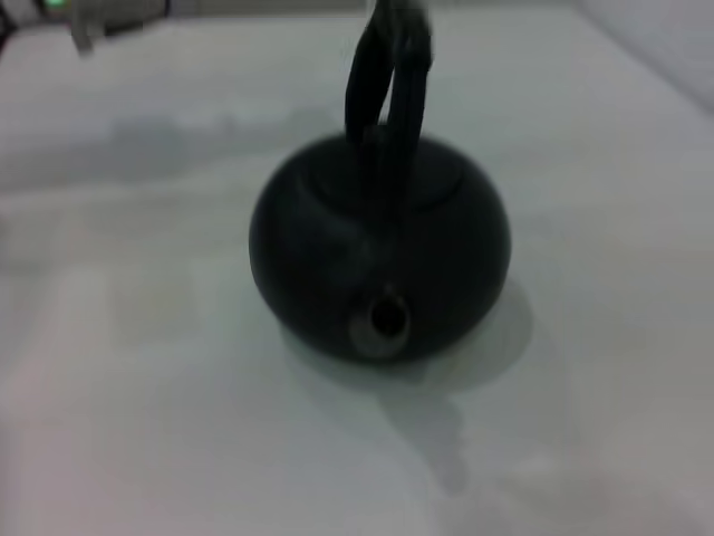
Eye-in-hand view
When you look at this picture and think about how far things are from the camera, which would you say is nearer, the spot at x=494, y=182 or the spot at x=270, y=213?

The spot at x=270, y=213.

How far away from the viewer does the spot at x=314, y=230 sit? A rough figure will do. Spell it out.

Two hundred fifty-eight millimetres.

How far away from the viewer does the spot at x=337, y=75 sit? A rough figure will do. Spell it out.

Five hundred twenty-seven millimetres.

